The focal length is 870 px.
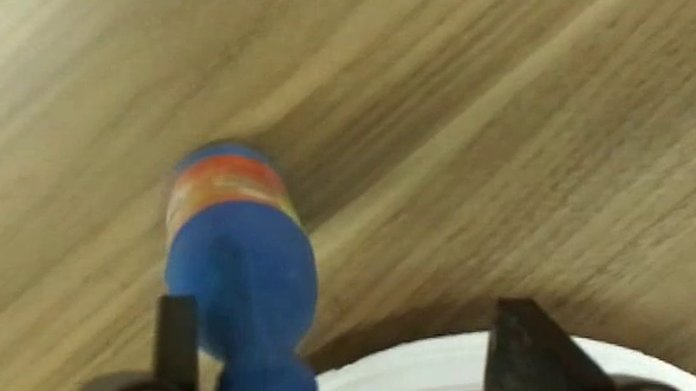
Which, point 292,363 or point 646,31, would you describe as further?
point 646,31

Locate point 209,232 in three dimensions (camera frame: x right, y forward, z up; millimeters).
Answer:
(-29, 178, -8)

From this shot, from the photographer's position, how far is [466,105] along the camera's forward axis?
0.807ft

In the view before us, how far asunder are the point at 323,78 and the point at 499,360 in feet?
0.322

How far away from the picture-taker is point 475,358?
0.251 m

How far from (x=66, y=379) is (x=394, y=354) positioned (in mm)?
100

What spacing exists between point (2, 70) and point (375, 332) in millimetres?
133

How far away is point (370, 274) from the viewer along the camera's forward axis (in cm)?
26.0

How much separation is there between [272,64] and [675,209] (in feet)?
0.405

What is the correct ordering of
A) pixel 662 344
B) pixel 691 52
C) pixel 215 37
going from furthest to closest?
pixel 662 344
pixel 691 52
pixel 215 37

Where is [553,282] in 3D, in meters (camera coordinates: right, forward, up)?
(0.059, 0.270, -0.026)

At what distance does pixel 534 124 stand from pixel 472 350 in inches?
2.54

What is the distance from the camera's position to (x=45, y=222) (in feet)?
0.778

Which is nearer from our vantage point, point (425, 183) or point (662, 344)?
point (425, 183)

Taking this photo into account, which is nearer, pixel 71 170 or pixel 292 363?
pixel 292 363

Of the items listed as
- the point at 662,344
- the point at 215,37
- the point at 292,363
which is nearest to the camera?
the point at 292,363

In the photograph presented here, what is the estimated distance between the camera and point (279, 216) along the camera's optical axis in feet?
0.614

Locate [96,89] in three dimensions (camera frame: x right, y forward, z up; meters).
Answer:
(-0.067, 0.226, 0.029)

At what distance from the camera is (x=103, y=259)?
244mm

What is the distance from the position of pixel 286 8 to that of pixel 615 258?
0.399ft

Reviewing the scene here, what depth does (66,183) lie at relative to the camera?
23.4cm

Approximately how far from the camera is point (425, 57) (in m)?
0.239

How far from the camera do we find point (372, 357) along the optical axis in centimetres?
24.6
